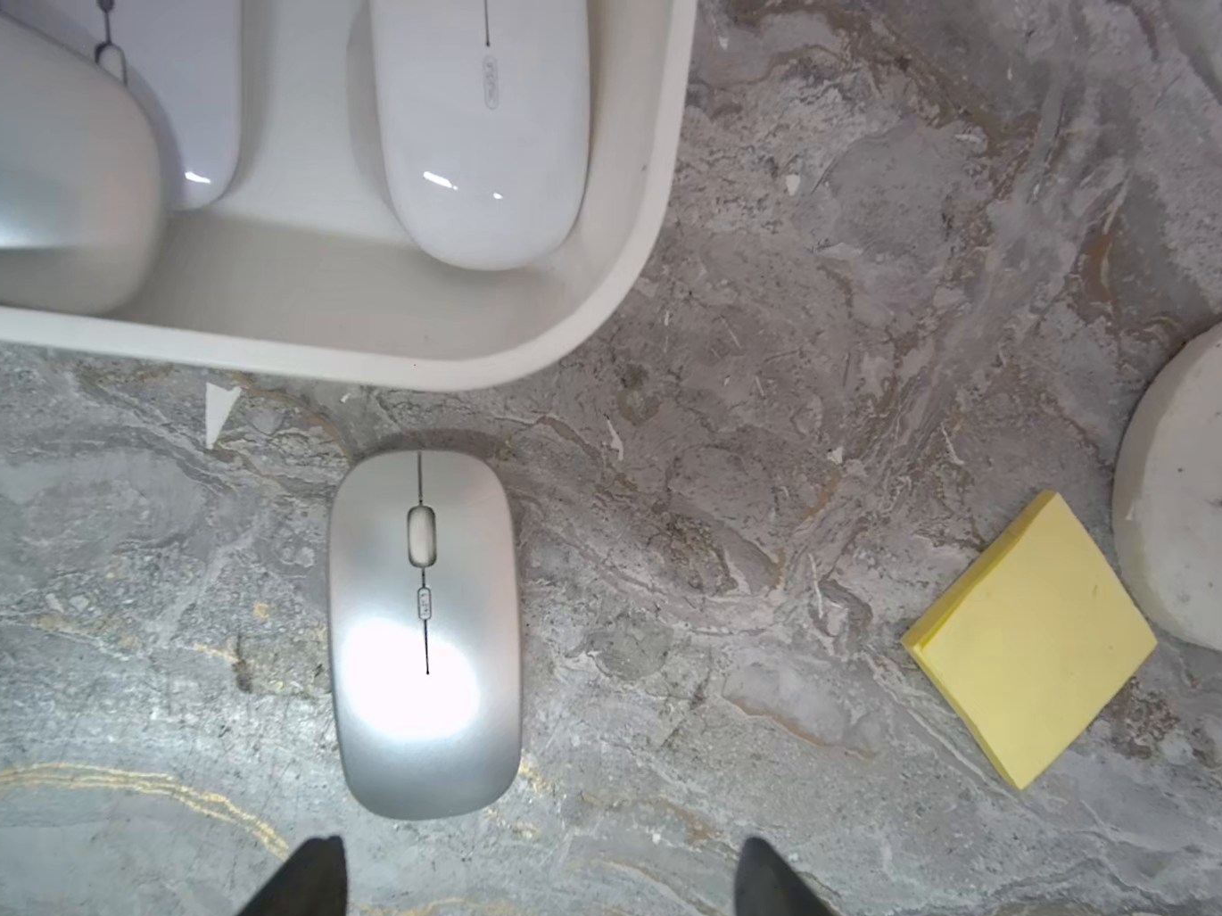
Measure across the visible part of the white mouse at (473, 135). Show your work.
True size ≈ 5.5 cm
Edges: (381, 135), (588, 135)
Size in pixels = 588 - 381 = 207 px
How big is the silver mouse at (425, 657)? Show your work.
True size ≈ 10.7 cm
Edges: (415, 450), (434, 817)
Size in pixels = √((434 - 415)² + (817 - 450)²) = 367 px
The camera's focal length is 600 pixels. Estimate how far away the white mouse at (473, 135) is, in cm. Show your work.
Depth = focal length · true size / size in pixels = 600 · 5.5 / 207 = 15.9 cm
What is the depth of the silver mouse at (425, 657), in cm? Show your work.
Depth = focal length · true size / size in pixels = 600 · 10.7 / 367 = 17.5 cm
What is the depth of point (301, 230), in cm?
17.7
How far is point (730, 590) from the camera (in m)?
0.213
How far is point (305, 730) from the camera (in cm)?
19.7
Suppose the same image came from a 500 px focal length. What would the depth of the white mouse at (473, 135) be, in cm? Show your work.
Depth = focal length · true size / size in pixels = 500 · 5.5 / 207 = 13.3 cm
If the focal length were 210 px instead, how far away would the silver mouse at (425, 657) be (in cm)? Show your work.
Depth = focal length · true size / size in pixels = 210 · 10.7 / 367 = 6.1 cm
